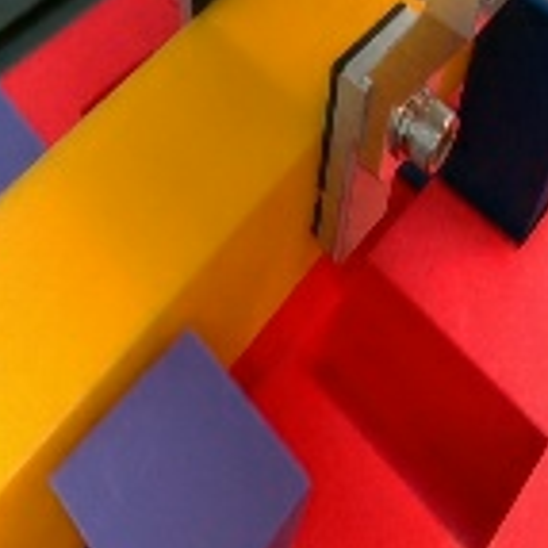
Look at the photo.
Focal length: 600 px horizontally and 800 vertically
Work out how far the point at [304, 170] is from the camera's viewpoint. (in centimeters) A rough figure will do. 12 cm.
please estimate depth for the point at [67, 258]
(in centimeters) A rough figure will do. Depth: 10 cm.
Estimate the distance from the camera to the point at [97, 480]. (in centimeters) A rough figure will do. Approximately 9 cm.
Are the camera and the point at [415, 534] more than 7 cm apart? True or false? true
